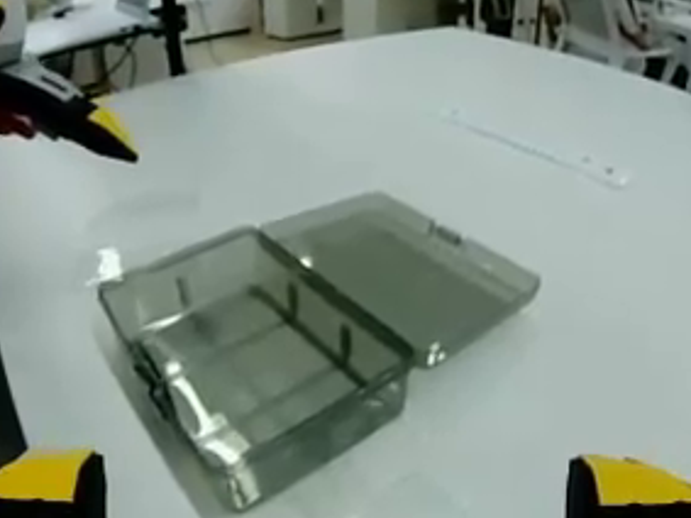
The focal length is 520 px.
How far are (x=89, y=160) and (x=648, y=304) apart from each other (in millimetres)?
606

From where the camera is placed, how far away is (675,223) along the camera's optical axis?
1.433ft

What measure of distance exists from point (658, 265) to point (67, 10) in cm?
306.7

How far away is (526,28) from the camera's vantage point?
386.9 centimetres

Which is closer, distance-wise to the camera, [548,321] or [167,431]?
[167,431]

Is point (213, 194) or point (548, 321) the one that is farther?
point (213, 194)

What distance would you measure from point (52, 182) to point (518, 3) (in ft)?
14.13

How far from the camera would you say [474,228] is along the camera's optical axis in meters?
0.43

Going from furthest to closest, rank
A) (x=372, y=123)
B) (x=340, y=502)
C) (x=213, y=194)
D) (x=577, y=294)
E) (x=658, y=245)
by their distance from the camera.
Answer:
(x=372, y=123) > (x=213, y=194) > (x=658, y=245) > (x=577, y=294) > (x=340, y=502)

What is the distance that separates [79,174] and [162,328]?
0.31 m

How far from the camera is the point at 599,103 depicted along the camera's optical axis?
748 millimetres

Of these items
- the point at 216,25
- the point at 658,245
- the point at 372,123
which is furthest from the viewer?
the point at 216,25

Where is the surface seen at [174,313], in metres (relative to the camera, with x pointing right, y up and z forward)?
(-0.114, -0.038, 0.333)

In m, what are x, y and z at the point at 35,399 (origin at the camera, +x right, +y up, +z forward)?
(-0.189, -0.089, 0.269)

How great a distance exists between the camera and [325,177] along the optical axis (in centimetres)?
51.6

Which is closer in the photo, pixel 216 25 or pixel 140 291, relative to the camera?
pixel 140 291

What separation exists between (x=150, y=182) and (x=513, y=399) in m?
0.41

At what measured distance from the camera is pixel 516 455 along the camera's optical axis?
0.25m

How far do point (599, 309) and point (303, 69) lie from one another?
71.1 centimetres

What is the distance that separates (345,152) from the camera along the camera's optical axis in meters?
0.57

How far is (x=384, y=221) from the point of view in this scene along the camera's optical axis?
0.40 meters

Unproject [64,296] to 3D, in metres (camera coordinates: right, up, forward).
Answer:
(-0.214, -0.031, 0.354)

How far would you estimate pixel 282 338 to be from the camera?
32.1 cm
